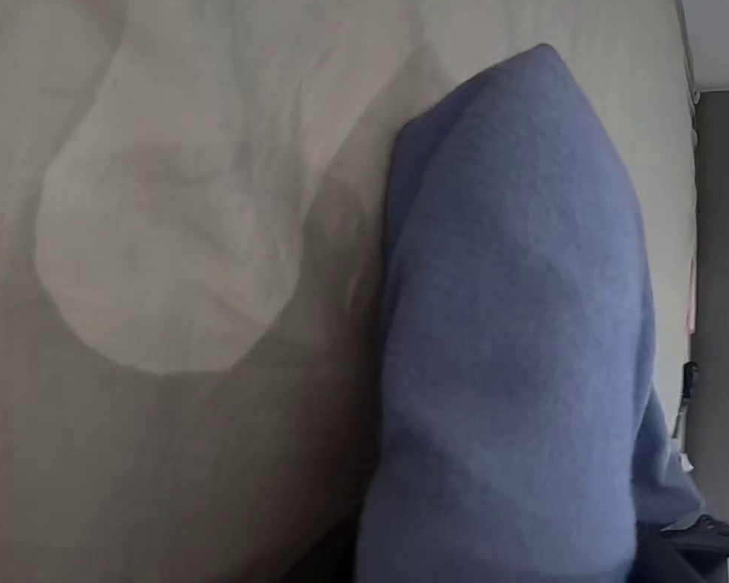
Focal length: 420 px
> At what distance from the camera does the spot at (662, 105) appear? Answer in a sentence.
From the lens, the spot at (662, 105) is about 381 mm away.
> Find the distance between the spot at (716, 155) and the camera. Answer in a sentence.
The range from the camera to the spot at (716, 155) is 960 mm.
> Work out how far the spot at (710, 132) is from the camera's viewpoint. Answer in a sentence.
The camera is separated from the spot at (710, 132) by 995 mm.
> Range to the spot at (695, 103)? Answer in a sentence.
The z-distance from the camera to the spot at (695, 103) is 1058 mm.
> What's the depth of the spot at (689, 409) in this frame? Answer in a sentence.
The spot at (689, 409) is at a depth of 819 mm.
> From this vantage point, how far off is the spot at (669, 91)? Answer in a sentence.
The distance from the camera to the spot at (669, 91) is 447 mm.
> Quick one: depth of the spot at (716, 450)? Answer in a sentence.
The z-distance from the camera to the spot at (716, 450) is 732 mm.
